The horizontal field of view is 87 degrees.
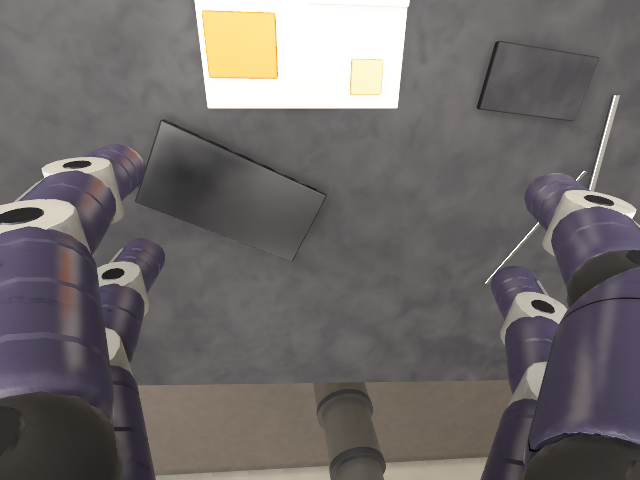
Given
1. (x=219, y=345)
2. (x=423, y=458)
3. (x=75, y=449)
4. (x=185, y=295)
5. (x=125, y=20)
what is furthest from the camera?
(x=423, y=458)

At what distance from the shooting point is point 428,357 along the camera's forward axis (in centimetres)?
48.3

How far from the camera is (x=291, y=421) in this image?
167.8cm

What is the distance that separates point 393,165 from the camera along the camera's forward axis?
0.36 m

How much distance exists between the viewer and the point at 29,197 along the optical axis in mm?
117

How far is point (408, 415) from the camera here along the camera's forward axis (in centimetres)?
177.4

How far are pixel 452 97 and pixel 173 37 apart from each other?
26.1 cm

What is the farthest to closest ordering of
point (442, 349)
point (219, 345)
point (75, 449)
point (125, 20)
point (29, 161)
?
point (442, 349), point (219, 345), point (29, 161), point (125, 20), point (75, 449)

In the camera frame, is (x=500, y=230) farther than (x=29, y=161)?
Yes

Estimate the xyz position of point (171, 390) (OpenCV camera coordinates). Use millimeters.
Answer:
(-654, 663, 1495)

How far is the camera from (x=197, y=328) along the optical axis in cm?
41.2

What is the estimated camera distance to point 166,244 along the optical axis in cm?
36.2

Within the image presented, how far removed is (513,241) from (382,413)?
159.5 centimetres

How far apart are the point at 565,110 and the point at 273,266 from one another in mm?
348

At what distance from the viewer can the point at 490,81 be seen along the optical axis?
0.33 meters

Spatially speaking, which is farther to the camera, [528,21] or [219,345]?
[219,345]

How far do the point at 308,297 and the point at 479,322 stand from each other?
24.4cm

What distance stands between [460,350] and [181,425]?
156.7 centimetres

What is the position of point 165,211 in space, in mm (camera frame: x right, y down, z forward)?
(-154, -28, 338)

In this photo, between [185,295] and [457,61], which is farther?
[185,295]

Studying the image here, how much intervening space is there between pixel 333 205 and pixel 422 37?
0.581ft

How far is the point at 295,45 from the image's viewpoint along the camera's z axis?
0.30 meters

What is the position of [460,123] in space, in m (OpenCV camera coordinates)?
(0.144, -0.119, 0.348)
